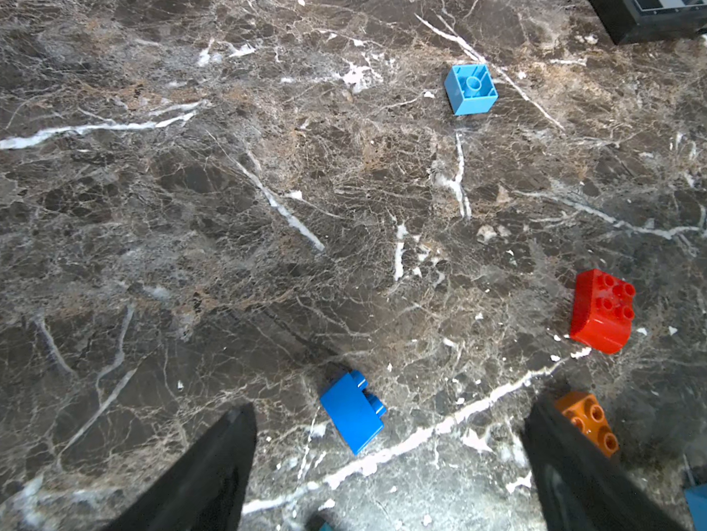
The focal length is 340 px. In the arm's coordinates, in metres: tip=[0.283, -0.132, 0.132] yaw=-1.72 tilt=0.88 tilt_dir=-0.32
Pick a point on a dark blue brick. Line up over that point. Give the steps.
Dark blue brick: at (353, 413)
Where the gripper would land: (351, 398)
Gap right in the picture ≈ 0.001 m
Gap up in the picture ≈ -0.007 m
Picture right, in the arm's axes = (cos(yaw), sin(yaw)) = (cos(-1.72), sin(-1.72)) = (-0.149, -0.989)
Picture up, in the arm's axes = (-sin(yaw), cos(yaw)) = (0.989, -0.149)
Move = gap right * picture right + gap up * picture up = 0.001 * (-0.149, -0.989) + (-0.007) * (0.989, -0.149) = (-0.007, 0.000) m
New position = tip + move = (0.283, -0.132) + (-0.007, 0.000) = (0.276, -0.132) m
Length of the move = sqrt((-0.007)^2 + 0.000^2) = 0.007 m
Lined up before moving (within 0.02 m)? 0.007 < 0.02, so yes
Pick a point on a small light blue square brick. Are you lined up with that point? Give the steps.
Small light blue square brick: at (471, 88)
Where the gripper would land: (351, 398)
Gap right in the picture ≈ 0.089 m
Gap up in the picture ≈ 0.210 m
Picture right, in the arm's axes = (cos(yaw), sin(yaw)) = (cos(-1.72), sin(-1.72)) = (-0.149, -0.989)
Picture up, in the arm's axes = (-sin(yaw), cos(yaw)) = (0.989, -0.149)
Move = gap right * picture right + gap up * picture up = 0.089 * (-0.149, -0.989) + 0.210 * (0.989, -0.149) = (0.194, -0.119) m
New position = tip + move = (0.283, -0.132) + (0.194, -0.119) = (0.477, -0.251) m
Length of the move = sqrt(0.194^2 + (-0.119)^2) = 0.228 m
Lined up (within 0.02 m)? 0.228 >= 0.02, so no
